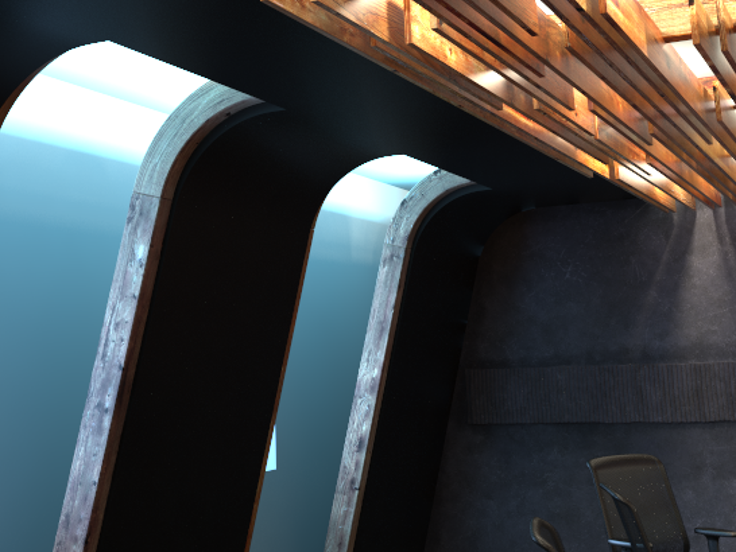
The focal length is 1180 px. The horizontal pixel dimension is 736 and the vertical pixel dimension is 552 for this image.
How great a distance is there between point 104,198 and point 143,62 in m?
1.09

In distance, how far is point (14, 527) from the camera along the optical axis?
21.5 feet

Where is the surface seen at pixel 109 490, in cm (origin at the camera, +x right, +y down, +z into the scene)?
(-128, 105, 603)

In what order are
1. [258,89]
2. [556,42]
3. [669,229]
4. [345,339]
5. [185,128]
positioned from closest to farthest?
[556,42]
[258,89]
[185,128]
[669,229]
[345,339]

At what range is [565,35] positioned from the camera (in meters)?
4.32

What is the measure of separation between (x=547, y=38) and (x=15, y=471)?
12.7ft

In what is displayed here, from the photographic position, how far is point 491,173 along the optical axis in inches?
315

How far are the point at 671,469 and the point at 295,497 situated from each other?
9.64 feet

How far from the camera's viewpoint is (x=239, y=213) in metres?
6.55

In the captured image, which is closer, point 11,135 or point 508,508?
point 11,135

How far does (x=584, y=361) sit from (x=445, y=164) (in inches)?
121

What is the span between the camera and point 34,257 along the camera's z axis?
22.3 ft

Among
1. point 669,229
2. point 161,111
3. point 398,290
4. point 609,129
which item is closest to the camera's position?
point 609,129

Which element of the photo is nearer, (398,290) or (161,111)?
(161,111)

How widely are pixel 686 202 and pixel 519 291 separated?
1688 millimetres

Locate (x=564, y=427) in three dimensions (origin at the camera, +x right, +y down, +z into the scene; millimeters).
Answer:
(1589, 1205, 10062)

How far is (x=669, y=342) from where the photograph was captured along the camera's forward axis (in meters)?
9.75

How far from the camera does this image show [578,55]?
4.45 m

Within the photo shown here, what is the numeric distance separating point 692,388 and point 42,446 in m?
5.21

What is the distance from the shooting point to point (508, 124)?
5.80m

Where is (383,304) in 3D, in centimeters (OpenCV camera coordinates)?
(11, 20, 896)

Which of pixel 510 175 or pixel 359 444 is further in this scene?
pixel 359 444

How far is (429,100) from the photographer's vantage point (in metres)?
5.68
